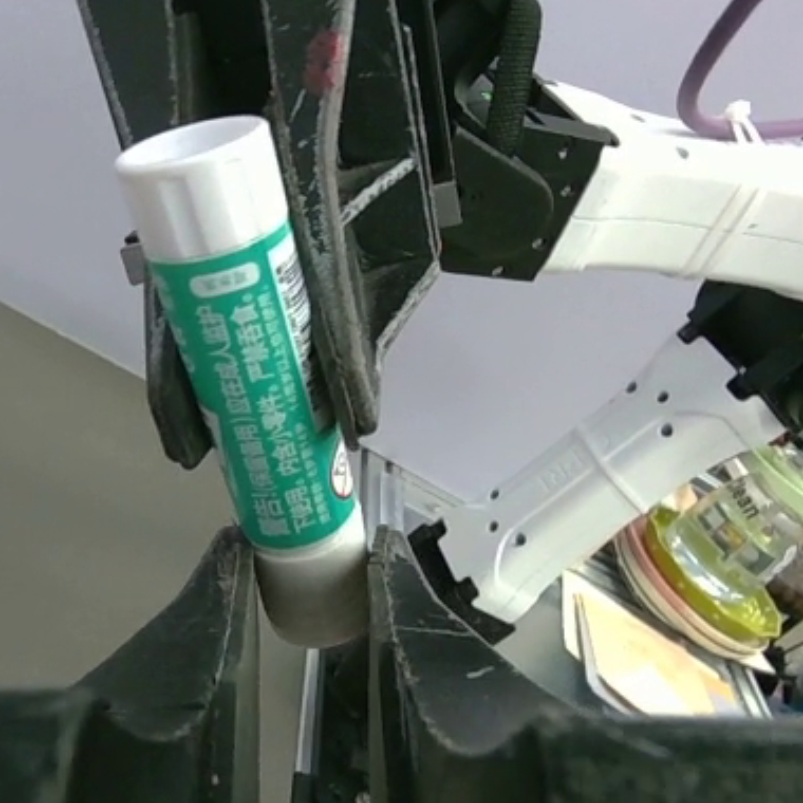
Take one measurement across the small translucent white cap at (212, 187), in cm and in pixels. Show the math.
Real span ≈ 1.8 cm
Edges: (130, 207), (278, 171)
Span in pixels = √((278 − 130)² + (207 − 171)²) = 152 px
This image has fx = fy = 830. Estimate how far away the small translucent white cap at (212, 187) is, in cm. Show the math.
Depth = focal length × real span ÷ span in pixels = 830 × 1.8 ÷ 152 = 9.8 cm
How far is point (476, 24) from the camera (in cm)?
24.7
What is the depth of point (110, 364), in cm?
72.8
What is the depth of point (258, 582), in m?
0.134
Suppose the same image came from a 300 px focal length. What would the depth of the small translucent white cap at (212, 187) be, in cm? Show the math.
Depth = focal length × real span ÷ span in pixels = 300 × 1.8 ÷ 152 = 3.6 cm
